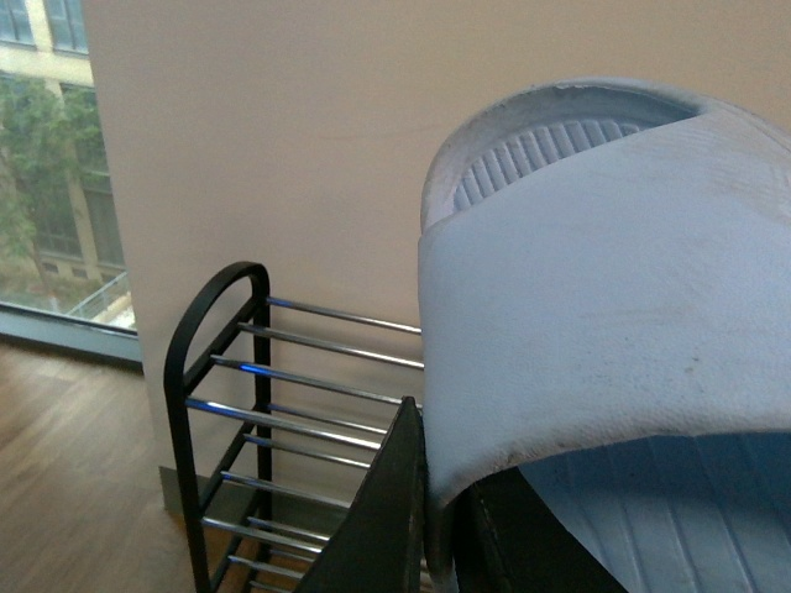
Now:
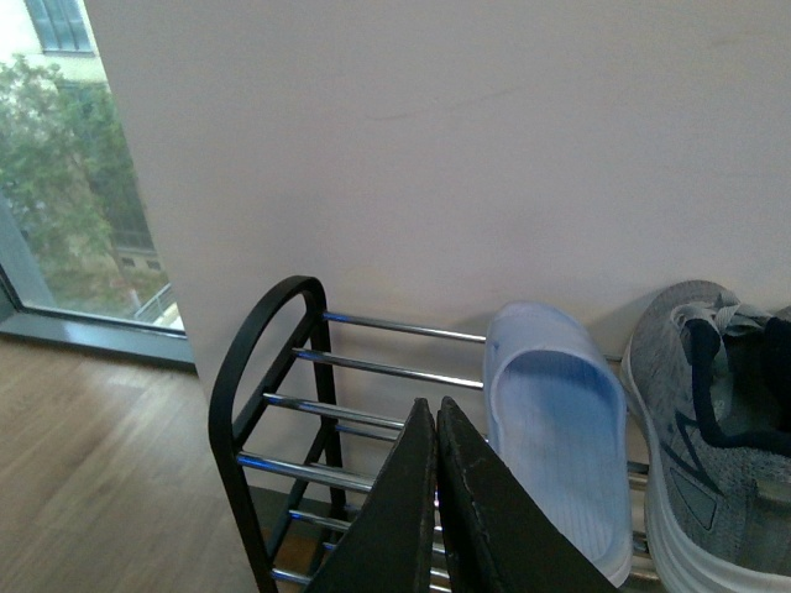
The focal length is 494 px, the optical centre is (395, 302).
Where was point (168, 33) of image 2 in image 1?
[125, 53]
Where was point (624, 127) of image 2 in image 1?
hidden
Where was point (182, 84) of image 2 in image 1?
[133, 100]
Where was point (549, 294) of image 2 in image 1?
hidden
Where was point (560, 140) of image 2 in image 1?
hidden
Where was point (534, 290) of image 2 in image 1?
hidden
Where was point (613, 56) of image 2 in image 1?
hidden
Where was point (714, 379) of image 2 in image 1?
hidden
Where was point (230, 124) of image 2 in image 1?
[177, 142]
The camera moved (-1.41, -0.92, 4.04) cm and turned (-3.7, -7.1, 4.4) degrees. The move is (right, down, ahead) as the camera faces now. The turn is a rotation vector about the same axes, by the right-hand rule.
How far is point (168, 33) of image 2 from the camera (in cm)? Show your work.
In image 1: (125, 53)
Lens distortion: small
Corrected for the turn = (125, 53) rotated by (3.7, 7.1, -4.4) degrees = (174, 47)
Disparity in y = 47 - 33 = 14 px
Pixels from centre = 47 - 302 = -255 px
Depth = (focal length × move down - pixels from centre × move ahead) / disparity = (494 × (-0.92) - (-255) × 4.04) / 14 = (-454.48 - (-1030.2)) / 14 = 575.72 / 14 = 41.1 cm
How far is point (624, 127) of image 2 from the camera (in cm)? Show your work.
In image 1: hidden, so can't triangulate
Depth by eye ≈ 37.2 cm
